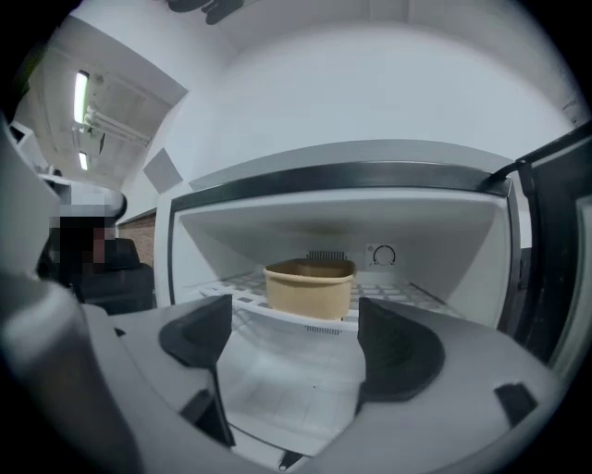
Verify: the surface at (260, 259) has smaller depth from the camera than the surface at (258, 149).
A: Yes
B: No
A
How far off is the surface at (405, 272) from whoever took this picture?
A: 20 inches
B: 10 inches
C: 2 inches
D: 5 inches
B
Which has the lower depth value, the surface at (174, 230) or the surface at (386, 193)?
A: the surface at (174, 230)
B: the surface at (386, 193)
B
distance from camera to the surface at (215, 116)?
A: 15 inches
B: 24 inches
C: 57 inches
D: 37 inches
B
